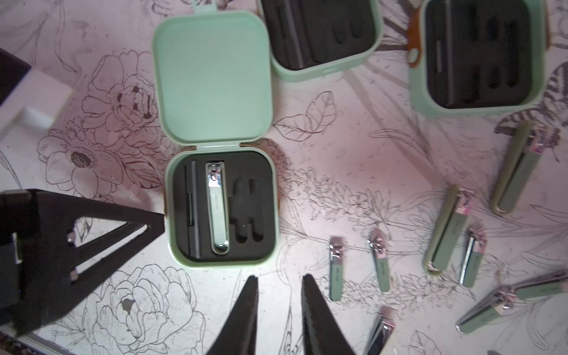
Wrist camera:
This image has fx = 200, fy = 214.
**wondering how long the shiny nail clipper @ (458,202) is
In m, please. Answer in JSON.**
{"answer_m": 0.085}

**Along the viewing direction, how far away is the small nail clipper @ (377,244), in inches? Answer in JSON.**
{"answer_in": 7.6}

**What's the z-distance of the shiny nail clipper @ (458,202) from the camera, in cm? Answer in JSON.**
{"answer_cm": 18.6}

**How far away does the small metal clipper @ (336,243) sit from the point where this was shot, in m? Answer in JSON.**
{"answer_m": 0.198}

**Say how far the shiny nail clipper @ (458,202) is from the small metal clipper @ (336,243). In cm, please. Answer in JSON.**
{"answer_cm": 11.8}

